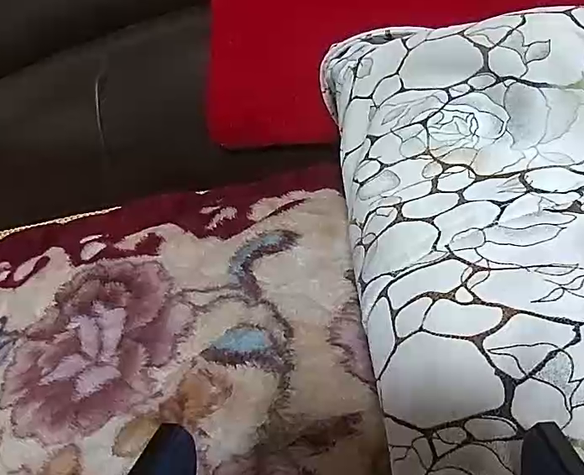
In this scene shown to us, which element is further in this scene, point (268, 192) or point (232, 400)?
point (268, 192)

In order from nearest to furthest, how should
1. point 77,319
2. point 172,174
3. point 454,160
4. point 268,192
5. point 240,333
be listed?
point 454,160 → point 240,333 → point 77,319 → point 268,192 → point 172,174

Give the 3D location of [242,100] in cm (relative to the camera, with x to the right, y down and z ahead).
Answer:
(-4.1, -11.1, 40.5)

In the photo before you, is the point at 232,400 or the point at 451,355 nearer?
the point at 451,355

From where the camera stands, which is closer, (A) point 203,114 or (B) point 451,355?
(B) point 451,355

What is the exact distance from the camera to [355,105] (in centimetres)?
25.5

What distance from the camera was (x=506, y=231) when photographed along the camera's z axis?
6.79 inches

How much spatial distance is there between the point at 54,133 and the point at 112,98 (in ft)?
0.240

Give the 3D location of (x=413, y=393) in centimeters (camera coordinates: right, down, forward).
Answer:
(3.6, 4.6, 14.4)

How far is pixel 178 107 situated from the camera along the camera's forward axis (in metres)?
0.422

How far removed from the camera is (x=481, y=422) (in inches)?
4.83

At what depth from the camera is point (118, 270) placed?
1.109 ft

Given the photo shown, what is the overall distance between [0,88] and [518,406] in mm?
582

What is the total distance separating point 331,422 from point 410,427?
0.062 metres

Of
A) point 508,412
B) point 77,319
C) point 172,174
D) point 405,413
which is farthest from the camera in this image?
point 172,174

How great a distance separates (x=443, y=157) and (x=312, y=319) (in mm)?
97

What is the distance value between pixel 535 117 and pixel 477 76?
1.34 inches

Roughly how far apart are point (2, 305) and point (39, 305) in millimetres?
51

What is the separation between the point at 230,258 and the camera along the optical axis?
308mm

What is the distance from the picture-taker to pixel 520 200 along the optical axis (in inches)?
7.18

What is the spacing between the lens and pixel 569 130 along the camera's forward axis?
0.194 meters

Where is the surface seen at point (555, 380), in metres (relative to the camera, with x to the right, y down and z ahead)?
(0.070, 0.037, 0.120)

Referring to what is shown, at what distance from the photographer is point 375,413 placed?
0.194 meters
